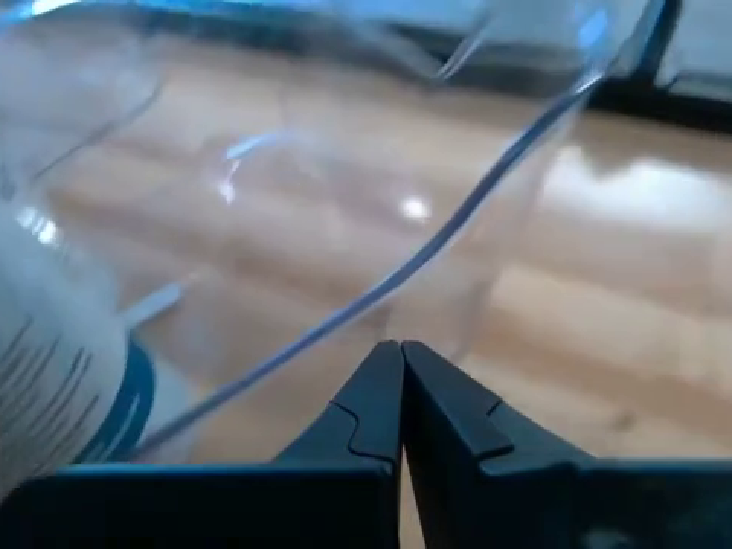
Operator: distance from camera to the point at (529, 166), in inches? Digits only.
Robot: 8.7
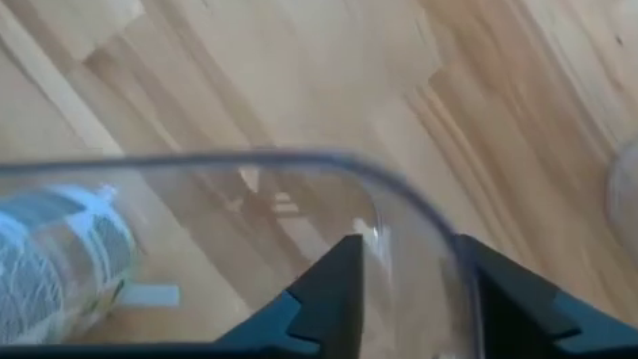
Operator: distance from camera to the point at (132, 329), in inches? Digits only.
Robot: 8.1
